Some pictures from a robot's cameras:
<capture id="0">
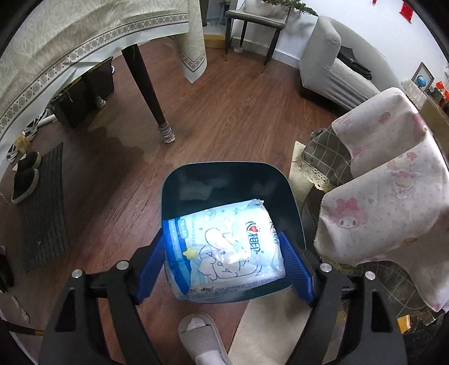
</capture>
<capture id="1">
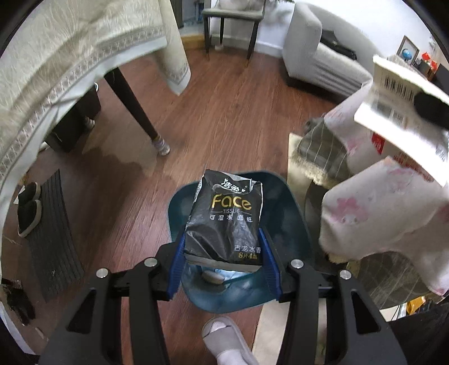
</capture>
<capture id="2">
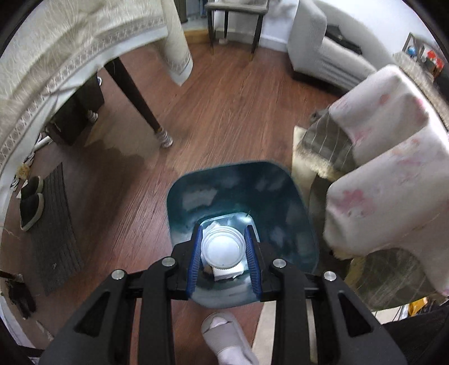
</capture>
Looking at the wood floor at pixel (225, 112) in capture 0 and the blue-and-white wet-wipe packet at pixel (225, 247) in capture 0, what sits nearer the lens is the blue-and-white wet-wipe packet.
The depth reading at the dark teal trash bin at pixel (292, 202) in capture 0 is 28.6 centimeters.
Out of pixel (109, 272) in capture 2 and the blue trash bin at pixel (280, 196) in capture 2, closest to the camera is the blue trash bin at pixel (280, 196) in capture 2.
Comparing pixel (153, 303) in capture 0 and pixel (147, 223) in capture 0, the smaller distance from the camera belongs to pixel (153, 303) in capture 0.
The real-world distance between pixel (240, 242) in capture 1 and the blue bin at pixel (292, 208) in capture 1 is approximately 22.9 centimeters.
